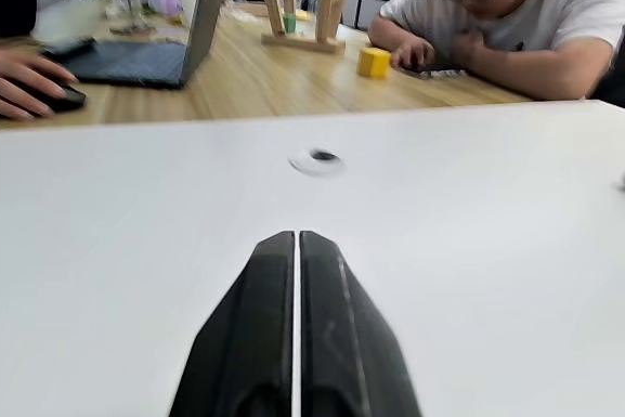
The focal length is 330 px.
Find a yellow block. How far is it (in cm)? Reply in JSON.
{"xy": [373, 65], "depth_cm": 67.6}
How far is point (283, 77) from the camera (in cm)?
62.1
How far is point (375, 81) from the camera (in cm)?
66.1
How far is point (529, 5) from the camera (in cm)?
69.9
